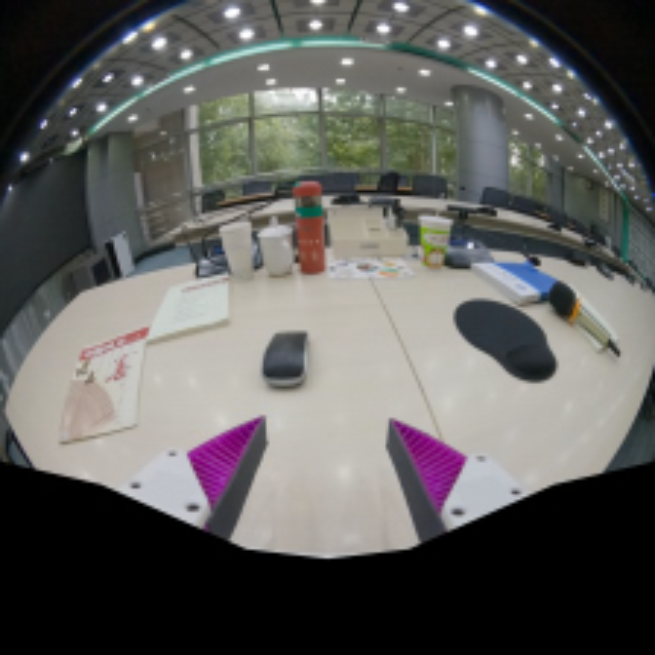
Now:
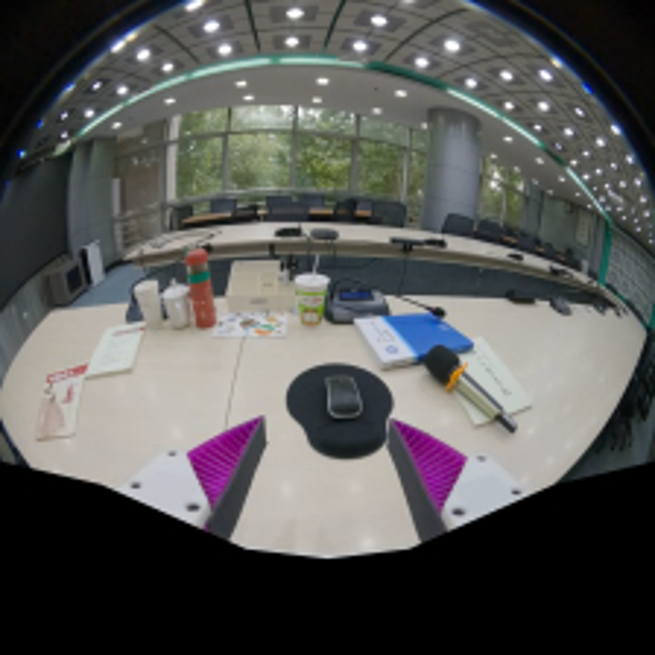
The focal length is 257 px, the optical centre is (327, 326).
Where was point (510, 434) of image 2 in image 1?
[617, 358]
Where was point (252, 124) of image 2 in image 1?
[275, 108]
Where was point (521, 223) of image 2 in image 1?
[547, 200]
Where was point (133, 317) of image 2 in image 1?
[205, 273]
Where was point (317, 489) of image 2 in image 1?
[535, 413]
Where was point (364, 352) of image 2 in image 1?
[495, 290]
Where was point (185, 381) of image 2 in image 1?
[322, 324]
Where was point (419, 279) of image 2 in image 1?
hidden
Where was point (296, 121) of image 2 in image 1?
[321, 103]
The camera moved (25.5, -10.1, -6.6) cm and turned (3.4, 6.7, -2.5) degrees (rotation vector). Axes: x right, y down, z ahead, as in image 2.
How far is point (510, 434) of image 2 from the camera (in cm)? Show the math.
In image 1: (617, 358)
Lens distortion: too large to triangulate
Estimated depth ~ 39.2 cm
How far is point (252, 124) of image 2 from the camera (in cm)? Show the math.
In image 1: (275, 108)
Lens distortion: too large to triangulate
Estimated depth ~ 383.8 cm
